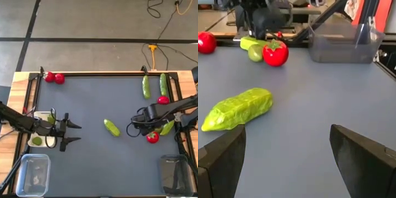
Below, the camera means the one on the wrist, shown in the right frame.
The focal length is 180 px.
the green cucumber near (241, 109) distance from viewpoint = 28.0 centimeters
lateral move to align with the green cucumber near (241, 109) = 5.9 centimeters left
